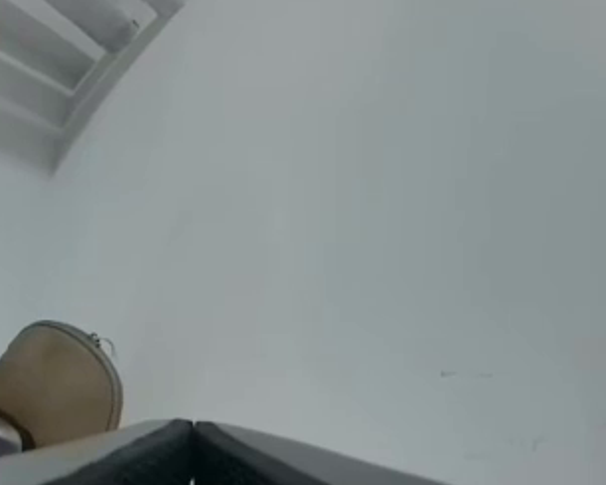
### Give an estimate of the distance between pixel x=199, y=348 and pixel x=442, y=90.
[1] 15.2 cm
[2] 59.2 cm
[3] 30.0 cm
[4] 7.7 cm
[2] 59.2 cm

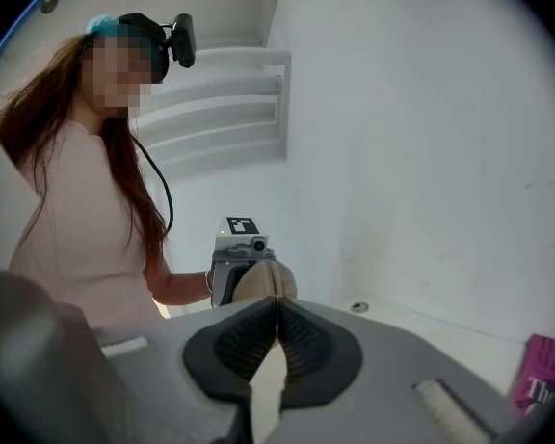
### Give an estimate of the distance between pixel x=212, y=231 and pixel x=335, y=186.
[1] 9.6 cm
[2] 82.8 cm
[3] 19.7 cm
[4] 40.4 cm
[2] 82.8 cm

